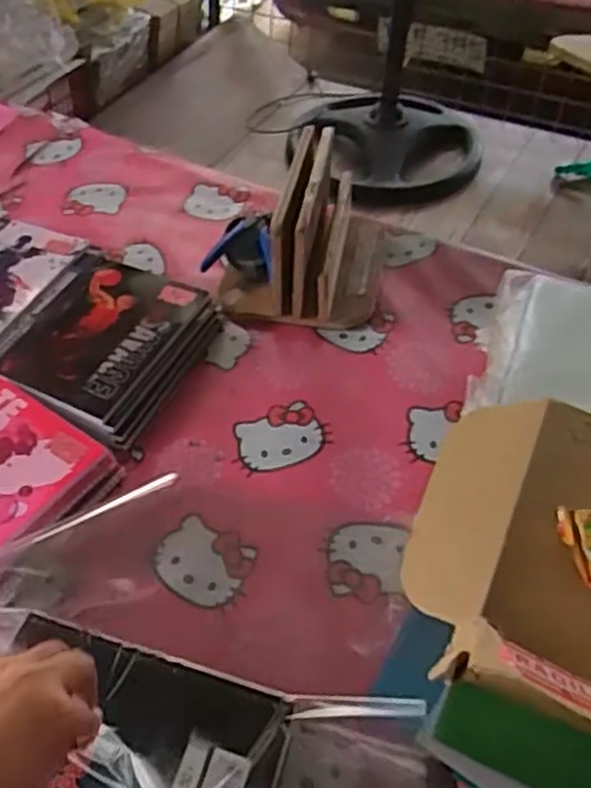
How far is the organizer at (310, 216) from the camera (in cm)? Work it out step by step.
Edge pixels: (310, 126), (310, 327)
Actual size ≈ 21.6 cm
Size in pixels = 327 − 126 = 201 px
Focal length ≈ 760 px
Distance = focal length × actual size / size in pixels = 760 × 21.6 / 201 = 81.7 cm
